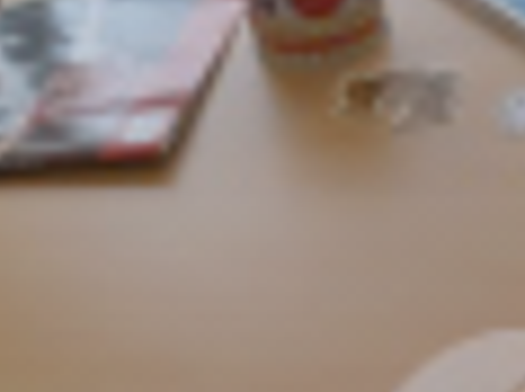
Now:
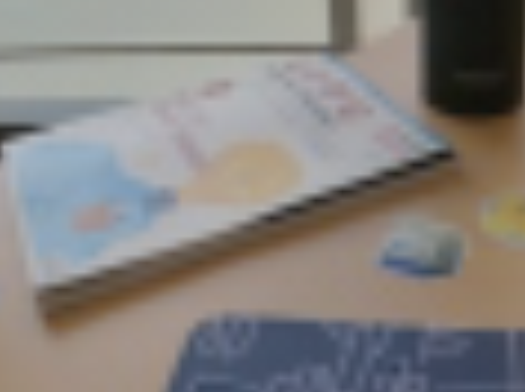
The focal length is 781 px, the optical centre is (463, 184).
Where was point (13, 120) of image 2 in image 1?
hidden
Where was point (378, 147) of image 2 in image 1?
out of view
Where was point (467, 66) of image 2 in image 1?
out of view
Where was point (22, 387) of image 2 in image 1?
out of view
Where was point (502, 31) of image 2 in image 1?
out of view
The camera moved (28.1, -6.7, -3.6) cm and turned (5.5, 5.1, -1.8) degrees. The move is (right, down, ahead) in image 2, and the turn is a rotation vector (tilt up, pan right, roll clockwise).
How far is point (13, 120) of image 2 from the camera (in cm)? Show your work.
Same point in image 1: hidden, so can't triangulate
Depth ≈ 185.0 cm
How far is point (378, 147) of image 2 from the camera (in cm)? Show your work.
Same point in image 1: out of view, so can't triangulate
Depth ≈ 52.4 cm
